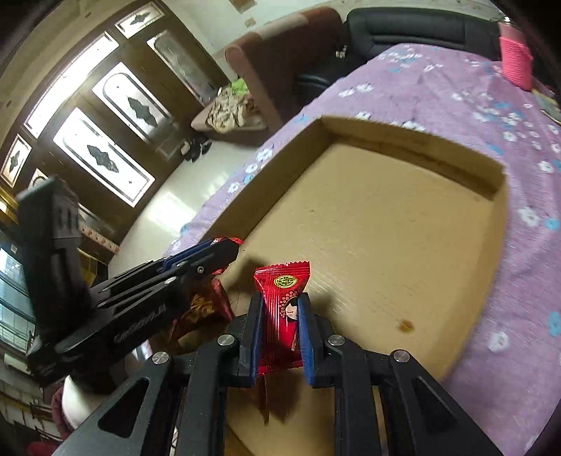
**Question:** Compute the depth of the point at (144, 222) in camera coordinates. Measure in centimeters. Return JSON.
**Answer:** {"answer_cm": 238.3}

**Question:** Compute the depth of the point at (330, 221) in camera coordinates. Measure in centimeters. Return JSON.
**Answer:** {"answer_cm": 17.6}

**Question:** Compute the depth of the point at (312, 290) in camera coordinates. Measure in centimeters. Return JSON.
**Answer:** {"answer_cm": 15.4}

**Question:** Compute the depth of the point at (252, 317) in camera coordinates. Measure in centimeters. Return JSON.
**Answer:** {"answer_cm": 9.3}

